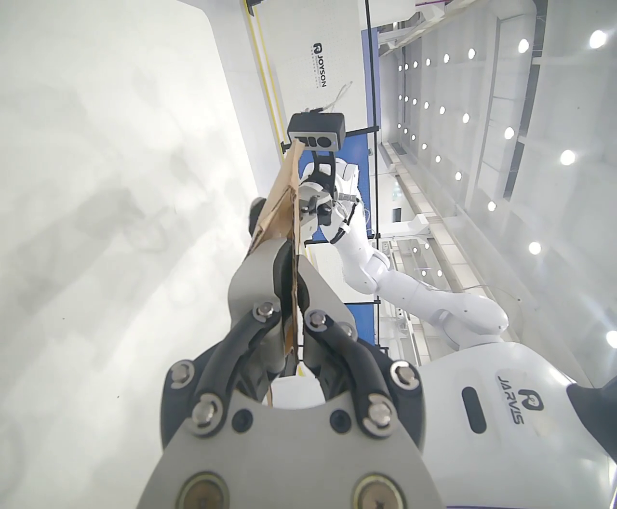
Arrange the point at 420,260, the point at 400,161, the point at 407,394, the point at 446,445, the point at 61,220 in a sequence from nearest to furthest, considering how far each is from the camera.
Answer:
the point at 407,394 < the point at 61,220 < the point at 446,445 < the point at 420,260 < the point at 400,161

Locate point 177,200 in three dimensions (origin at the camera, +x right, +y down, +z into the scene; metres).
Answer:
(-0.190, -0.094, 0.367)

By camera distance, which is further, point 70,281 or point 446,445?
point 446,445

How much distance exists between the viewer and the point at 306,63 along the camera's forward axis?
2376 mm

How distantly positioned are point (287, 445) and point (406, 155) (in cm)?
811.5

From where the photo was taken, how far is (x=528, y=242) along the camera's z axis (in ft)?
12.30

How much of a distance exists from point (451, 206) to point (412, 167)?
1732 millimetres

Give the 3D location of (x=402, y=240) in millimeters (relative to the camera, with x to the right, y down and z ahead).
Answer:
(2944, -494, 6280)

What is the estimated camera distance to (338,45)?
221.9cm

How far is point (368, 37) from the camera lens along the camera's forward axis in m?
2.16

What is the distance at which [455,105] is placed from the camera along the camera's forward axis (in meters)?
4.94

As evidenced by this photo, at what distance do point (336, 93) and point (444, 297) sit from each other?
2712mm

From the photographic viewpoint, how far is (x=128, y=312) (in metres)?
0.28

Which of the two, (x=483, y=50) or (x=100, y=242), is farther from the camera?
(x=483, y=50)

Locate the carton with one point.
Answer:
(282, 193)

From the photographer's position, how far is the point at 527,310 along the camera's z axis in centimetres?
376.6

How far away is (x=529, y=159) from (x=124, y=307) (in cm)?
554.4

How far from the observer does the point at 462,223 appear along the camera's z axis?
5202 millimetres
